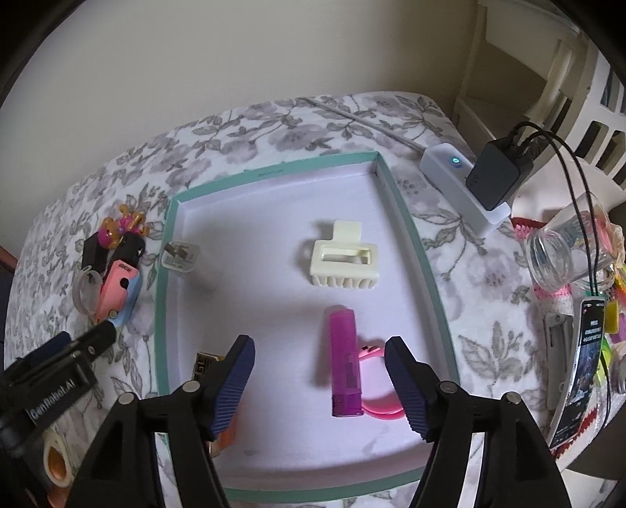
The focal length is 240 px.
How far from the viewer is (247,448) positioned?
15.6 cm

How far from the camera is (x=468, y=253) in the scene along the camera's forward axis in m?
0.208

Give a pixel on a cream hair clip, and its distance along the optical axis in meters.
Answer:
[344, 266], 0.175 meters

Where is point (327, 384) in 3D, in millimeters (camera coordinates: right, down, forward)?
(8, 85, 174)

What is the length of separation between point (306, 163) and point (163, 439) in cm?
31.9

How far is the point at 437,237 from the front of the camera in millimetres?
217

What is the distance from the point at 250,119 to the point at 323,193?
0.213 meters

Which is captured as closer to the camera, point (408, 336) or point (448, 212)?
point (408, 336)

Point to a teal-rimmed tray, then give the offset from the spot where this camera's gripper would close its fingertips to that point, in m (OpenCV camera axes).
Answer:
[407,219], offset (0.078, -0.086, 0.069)

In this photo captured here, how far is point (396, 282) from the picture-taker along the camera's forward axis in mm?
201

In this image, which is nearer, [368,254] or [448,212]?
[368,254]

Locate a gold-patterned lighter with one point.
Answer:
(205, 364)

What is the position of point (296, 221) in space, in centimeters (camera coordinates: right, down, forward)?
(-2.0, -5.3, 23.1)

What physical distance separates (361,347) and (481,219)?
176mm

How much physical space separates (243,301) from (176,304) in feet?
0.241

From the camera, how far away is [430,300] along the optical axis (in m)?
0.177

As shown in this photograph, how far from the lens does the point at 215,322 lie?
19.9 cm

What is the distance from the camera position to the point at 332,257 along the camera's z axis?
0.627 ft

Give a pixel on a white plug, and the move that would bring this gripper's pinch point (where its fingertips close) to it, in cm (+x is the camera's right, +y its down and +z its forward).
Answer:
(181, 258), offset (-11.4, -5.1, 4.8)

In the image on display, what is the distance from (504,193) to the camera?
0.528 feet

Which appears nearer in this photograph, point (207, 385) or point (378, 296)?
point (207, 385)

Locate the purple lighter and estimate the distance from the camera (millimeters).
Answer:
(344, 367), 154 millimeters
